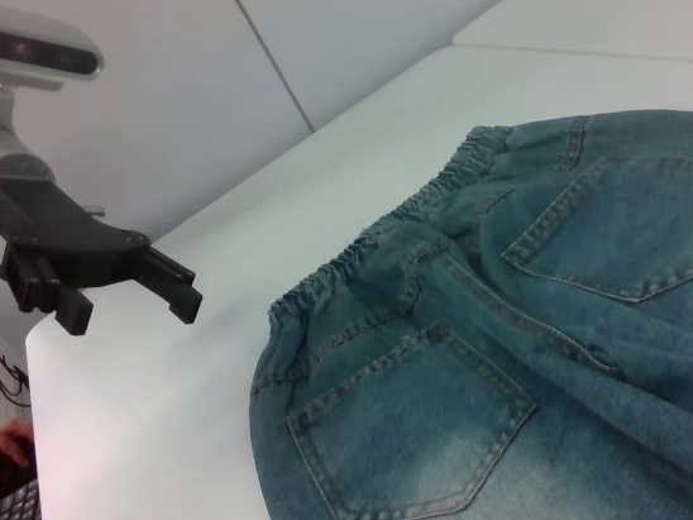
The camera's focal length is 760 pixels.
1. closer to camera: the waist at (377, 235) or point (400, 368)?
Point (400, 368) is closest.
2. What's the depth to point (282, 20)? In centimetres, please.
95.0 cm from the camera.
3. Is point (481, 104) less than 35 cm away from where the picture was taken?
No.
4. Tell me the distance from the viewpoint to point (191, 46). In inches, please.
Maybe 36.0 in.
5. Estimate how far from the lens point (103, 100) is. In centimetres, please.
Roughly 89.6 cm from the viewpoint.
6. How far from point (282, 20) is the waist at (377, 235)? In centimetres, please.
About 43.7 cm, straight-line.
